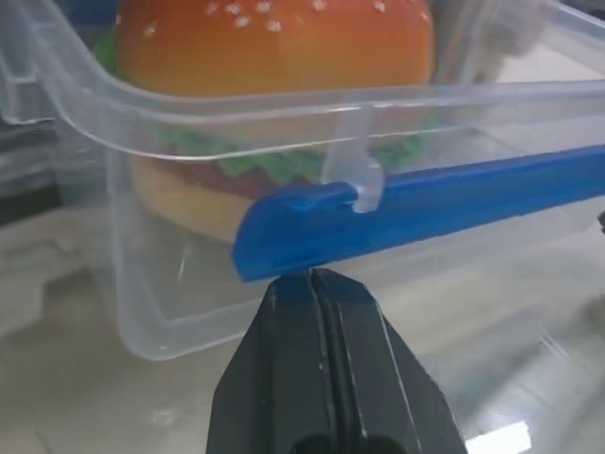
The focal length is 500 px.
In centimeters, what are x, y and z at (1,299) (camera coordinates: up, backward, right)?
(-2.3, -14.9, -9.4)

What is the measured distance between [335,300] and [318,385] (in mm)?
19

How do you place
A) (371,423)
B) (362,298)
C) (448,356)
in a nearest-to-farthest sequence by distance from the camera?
1. (371,423)
2. (362,298)
3. (448,356)

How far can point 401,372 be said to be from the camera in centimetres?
6.6

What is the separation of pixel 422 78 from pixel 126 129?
0.101 m

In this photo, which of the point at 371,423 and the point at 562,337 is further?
the point at 562,337

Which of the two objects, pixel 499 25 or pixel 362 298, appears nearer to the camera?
pixel 362 298

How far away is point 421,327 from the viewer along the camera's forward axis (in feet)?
0.609

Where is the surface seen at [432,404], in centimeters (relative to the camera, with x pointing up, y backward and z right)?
(-2.3, -6.3, 1.7)

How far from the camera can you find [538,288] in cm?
21.3

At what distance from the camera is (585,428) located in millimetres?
158

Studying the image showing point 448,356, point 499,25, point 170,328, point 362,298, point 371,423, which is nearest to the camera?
point 371,423

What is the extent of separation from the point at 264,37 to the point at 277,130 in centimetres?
4.4

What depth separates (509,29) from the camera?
0.846ft

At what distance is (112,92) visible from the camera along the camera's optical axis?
0.074 metres

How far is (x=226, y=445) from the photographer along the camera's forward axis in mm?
59

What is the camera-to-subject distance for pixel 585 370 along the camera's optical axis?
17.9 cm

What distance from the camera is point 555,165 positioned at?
13.4 cm

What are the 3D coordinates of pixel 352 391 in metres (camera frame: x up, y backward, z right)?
(-0.021, -0.062, 0.006)

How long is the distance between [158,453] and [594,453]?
13.0 cm

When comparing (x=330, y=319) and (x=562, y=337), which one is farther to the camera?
(x=562, y=337)

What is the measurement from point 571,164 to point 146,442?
13.8 centimetres

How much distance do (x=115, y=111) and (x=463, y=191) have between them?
0.249ft
